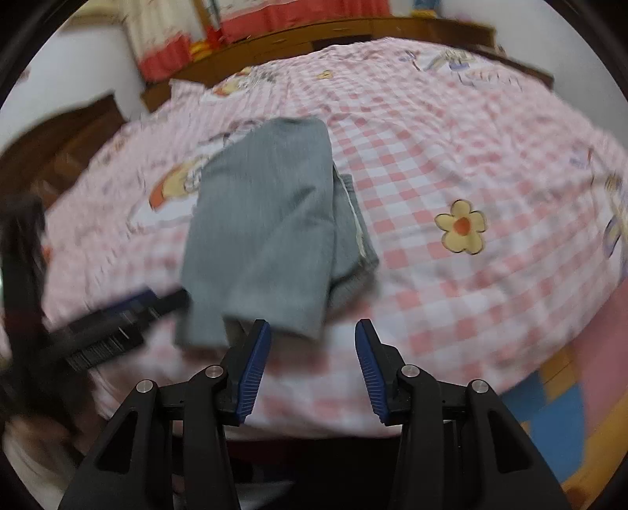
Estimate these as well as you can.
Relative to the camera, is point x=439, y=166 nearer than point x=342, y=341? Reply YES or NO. NO.
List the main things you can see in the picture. bed with checked bedding, folded grey cloth, gripper jaws, curtains, colourful floor
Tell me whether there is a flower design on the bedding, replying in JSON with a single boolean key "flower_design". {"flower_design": true}
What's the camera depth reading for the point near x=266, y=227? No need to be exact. The point near x=266, y=227 sits about 180 mm away.
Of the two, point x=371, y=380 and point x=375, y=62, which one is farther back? Point x=375, y=62.
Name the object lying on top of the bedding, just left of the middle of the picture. a folded grey cloth
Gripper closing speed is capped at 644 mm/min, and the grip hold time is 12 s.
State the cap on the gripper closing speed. 644 mm/min
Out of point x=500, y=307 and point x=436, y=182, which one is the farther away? That's point x=436, y=182.
